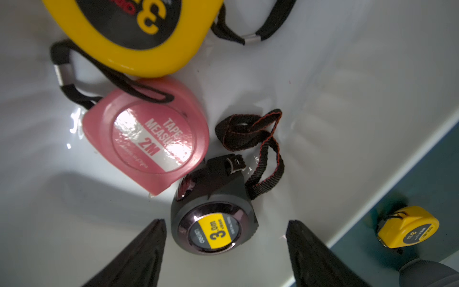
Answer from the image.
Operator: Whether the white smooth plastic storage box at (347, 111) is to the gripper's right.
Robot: Yes
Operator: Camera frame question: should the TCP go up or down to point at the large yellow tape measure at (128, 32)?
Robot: Up
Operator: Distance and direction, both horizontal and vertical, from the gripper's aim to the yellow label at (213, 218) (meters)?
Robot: 0.008 metres left / 0.005 metres up
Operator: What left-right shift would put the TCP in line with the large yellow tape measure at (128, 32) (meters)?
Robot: 0.037 metres left
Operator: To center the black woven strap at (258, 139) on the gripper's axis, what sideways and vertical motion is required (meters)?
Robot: 0.021 metres right / 0.038 metres up
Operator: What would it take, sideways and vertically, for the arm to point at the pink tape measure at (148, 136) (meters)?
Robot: 0.041 metres left / 0.051 metres up
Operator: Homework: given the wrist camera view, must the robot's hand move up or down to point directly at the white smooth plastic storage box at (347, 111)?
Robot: Up
